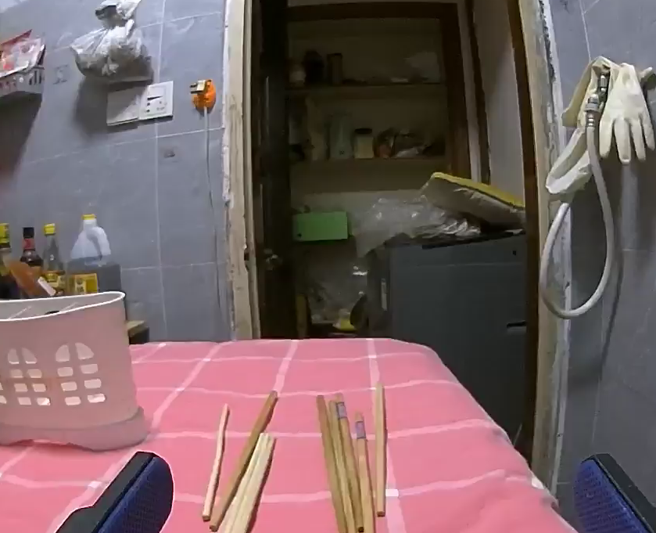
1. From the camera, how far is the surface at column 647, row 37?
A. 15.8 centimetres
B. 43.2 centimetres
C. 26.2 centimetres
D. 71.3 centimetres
D.
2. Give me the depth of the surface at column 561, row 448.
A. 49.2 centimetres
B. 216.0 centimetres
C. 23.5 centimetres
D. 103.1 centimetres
D.
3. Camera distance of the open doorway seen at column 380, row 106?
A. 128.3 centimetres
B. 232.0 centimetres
B.
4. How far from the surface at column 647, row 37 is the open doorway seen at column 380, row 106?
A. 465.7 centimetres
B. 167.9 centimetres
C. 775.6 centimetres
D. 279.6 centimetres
B.
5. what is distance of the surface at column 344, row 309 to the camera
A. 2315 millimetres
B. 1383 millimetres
A.
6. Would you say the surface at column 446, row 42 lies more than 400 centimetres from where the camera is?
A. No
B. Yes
A.
